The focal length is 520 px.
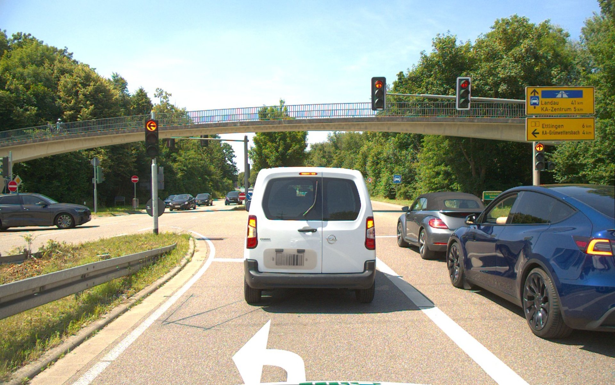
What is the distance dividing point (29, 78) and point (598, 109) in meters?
54.8

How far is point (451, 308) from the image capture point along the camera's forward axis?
682 centimetres

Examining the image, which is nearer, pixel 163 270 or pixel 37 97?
pixel 163 270

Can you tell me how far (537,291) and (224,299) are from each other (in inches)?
159

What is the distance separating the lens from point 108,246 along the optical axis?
1279cm

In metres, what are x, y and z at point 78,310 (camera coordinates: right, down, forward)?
(-2.80, 1.38, 6.19)

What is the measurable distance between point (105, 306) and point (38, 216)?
19738 millimetres

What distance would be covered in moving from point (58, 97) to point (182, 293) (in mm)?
57217

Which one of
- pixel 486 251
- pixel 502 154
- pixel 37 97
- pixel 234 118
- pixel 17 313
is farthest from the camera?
pixel 37 97

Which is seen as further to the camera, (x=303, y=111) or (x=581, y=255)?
(x=303, y=111)

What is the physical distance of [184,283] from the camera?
8.49m

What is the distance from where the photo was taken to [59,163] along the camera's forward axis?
50.7 metres

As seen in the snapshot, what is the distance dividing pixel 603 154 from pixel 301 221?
28752mm

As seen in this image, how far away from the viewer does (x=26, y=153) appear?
44.4 m

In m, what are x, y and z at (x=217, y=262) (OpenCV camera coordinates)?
(-2.00, 1.46, 10.86)

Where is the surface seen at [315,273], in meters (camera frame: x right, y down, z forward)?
(0.04, 1.02, 6.58)

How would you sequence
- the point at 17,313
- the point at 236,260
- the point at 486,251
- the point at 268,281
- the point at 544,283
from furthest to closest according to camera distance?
the point at 236,260
the point at 486,251
the point at 268,281
the point at 544,283
the point at 17,313

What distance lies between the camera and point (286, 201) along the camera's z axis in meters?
8.18

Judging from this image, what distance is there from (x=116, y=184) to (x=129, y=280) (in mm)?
69524

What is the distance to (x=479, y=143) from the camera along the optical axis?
41.0 m

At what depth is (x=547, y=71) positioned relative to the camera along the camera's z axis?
37.7 m

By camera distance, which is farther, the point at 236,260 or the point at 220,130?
the point at 220,130

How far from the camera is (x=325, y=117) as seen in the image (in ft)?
130
